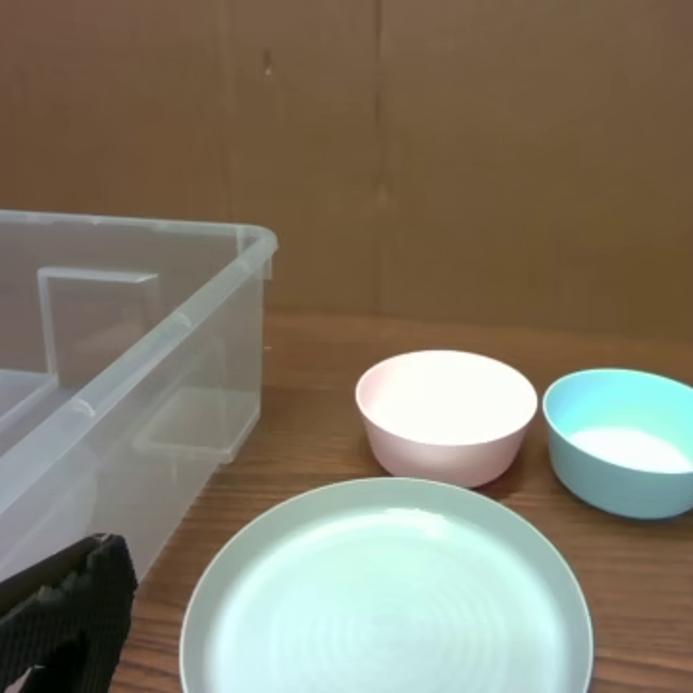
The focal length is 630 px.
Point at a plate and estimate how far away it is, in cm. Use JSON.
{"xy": [389, 586], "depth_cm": 32.6}
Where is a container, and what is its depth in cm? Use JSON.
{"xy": [8, 407], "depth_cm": 46.2}
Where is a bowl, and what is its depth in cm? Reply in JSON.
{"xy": [641, 432], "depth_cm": 44.6}
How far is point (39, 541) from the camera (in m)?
0.223
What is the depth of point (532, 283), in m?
0.612
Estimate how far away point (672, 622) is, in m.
0.311
